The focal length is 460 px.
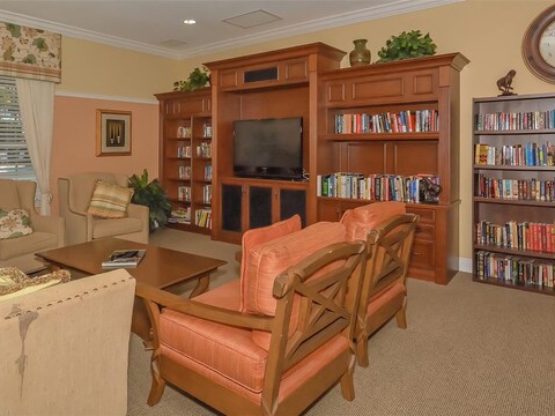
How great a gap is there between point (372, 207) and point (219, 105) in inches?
146

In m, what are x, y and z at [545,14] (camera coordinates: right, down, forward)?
(2.36, -1.71, 4.19)

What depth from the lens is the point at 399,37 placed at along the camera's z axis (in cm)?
457

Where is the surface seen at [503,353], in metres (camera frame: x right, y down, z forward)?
(1.39, 0.89, 2.90)

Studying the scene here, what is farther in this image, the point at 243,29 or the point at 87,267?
the point at 243,29

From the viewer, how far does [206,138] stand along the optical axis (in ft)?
21.4

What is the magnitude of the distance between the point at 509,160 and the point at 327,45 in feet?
7.30

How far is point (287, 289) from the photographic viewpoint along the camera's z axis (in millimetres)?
1569

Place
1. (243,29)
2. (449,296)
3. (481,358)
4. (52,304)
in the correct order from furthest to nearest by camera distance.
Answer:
1. (243,29)
2. (449,296)
3. (481,358)
4. (52,304)

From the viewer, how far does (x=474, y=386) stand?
97.8 inches

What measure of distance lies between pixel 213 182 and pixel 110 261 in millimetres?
3051

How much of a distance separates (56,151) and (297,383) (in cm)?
495

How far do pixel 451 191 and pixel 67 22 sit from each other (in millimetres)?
4809

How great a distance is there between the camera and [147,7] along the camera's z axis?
16.2ft

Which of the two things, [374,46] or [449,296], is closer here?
[449,296]

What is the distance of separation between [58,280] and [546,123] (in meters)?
4.12

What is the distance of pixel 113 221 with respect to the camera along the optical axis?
199 inches

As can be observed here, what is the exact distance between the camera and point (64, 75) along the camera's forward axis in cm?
566

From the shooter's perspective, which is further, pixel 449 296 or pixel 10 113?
pixel 10 113

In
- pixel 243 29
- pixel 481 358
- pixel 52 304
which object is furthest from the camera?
pixel 243 29

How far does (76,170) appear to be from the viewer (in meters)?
5.91

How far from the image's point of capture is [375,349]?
2.90 m

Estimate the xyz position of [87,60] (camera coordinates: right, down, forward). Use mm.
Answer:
(-2524, -1955, 5920)
